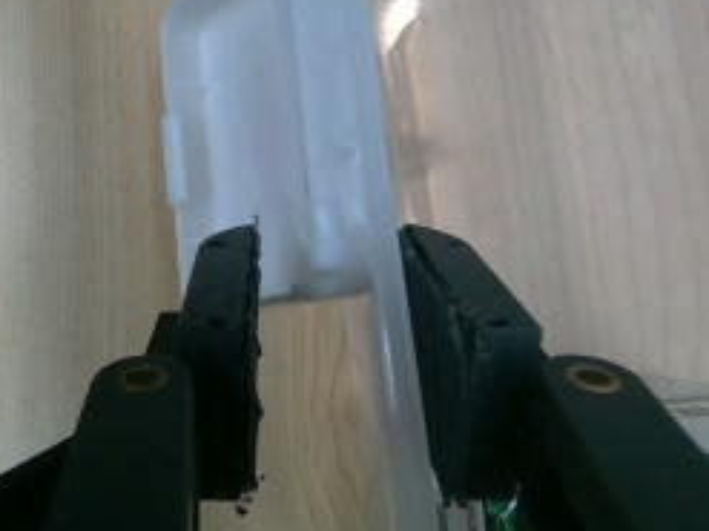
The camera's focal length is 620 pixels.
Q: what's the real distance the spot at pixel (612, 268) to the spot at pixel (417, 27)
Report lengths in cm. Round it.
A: Somewhere around 9 cm.
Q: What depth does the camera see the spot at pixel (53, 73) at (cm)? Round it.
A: It's roughly 18 cm from the lens.
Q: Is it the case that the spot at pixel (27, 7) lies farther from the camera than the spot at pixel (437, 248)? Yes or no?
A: yes
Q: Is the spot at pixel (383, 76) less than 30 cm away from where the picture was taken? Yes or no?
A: yes
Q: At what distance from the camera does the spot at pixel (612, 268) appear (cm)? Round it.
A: 19 cm, roughly.
